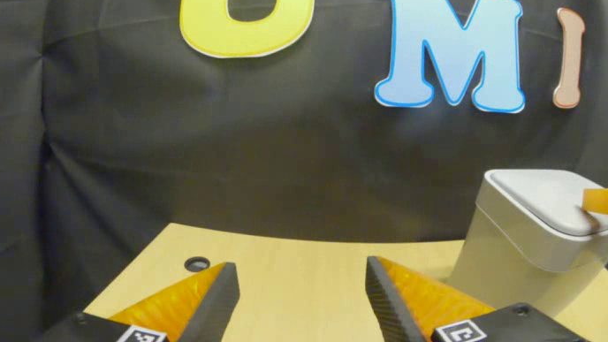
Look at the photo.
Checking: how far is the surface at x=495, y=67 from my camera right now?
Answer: about 19.9 in
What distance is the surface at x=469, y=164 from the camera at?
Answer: about 23.1 in
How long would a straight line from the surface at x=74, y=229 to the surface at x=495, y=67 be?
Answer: about 52.5 in
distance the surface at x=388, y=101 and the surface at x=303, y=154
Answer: about 8.6 in
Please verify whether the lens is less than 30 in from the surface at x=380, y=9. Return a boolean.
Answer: true
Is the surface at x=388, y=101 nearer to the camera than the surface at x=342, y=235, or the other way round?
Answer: the surface at x=388, y=101
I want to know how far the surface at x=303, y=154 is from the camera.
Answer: about 23.6 in
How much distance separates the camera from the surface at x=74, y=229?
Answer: about 27.7 in
